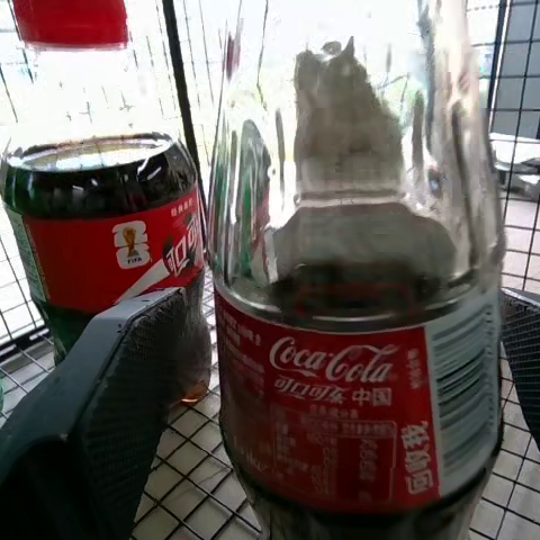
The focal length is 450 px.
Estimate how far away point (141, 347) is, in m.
0.074
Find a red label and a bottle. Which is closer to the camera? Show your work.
Red label: at (327, 422), depth ≈ 6.4 cm
Bottle: at (100, 186), depth ≈ 12.8 cm
Compare the depths: 6.4 < 12.8
Closer to the camera: red label
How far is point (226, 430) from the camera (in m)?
0.078
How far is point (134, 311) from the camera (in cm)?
7.8
